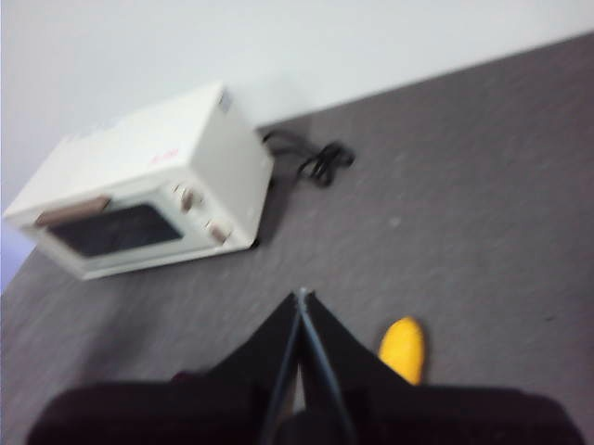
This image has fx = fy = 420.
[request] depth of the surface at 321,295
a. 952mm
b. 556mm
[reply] b
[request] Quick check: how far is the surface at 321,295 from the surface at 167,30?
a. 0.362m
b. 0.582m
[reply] b
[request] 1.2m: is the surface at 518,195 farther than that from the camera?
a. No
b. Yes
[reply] a
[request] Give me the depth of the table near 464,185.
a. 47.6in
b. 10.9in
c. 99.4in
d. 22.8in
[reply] d
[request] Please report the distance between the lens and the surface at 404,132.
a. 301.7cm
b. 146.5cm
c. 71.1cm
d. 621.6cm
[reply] c
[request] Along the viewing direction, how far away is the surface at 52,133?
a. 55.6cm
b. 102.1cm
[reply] b
